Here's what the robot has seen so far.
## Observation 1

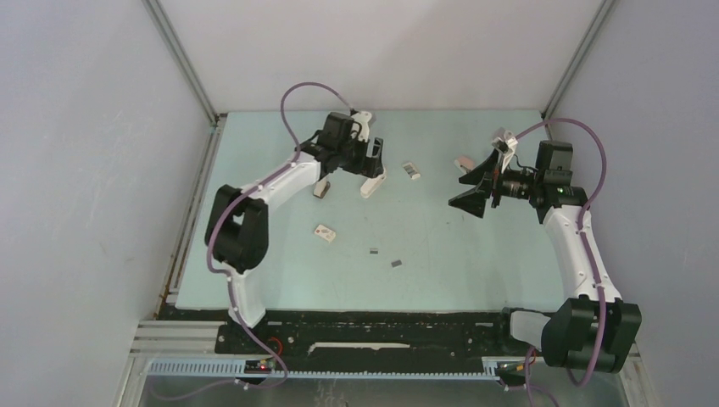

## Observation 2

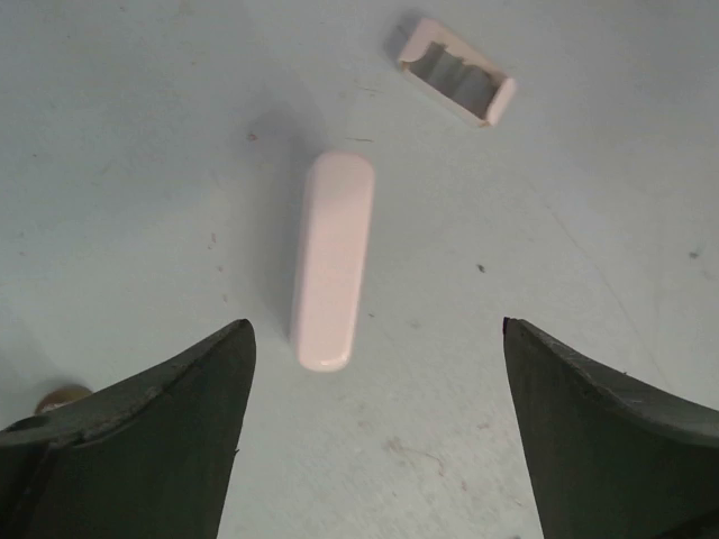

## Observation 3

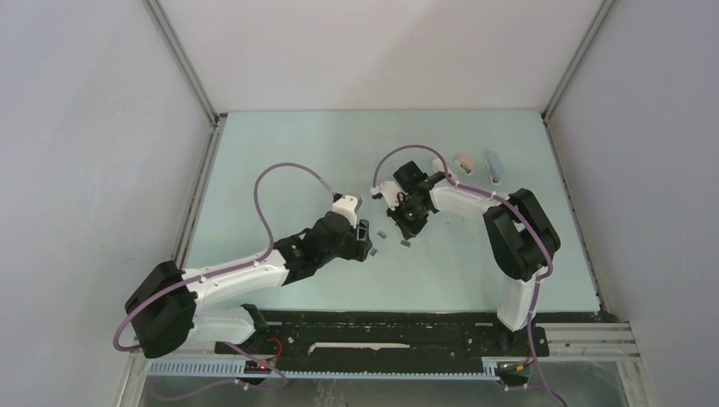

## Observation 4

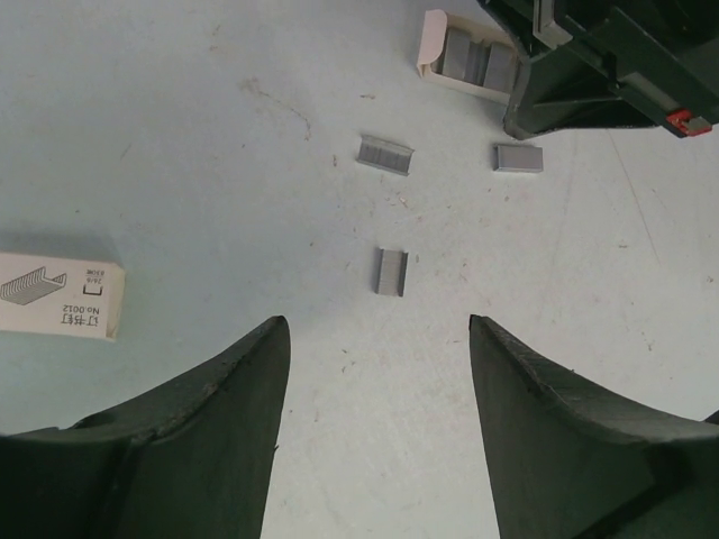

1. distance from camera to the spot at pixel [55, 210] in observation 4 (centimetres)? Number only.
21.3
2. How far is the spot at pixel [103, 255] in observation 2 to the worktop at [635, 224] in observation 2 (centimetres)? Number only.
31.4
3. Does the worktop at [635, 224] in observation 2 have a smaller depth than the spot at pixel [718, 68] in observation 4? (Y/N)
N
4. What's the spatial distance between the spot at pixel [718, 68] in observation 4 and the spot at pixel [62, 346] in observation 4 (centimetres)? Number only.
26.8
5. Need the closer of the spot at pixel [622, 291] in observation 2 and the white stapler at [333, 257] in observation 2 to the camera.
white stapler at [333, 257] in observation 2
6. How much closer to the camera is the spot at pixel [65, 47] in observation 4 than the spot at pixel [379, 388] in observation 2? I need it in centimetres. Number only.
5.8
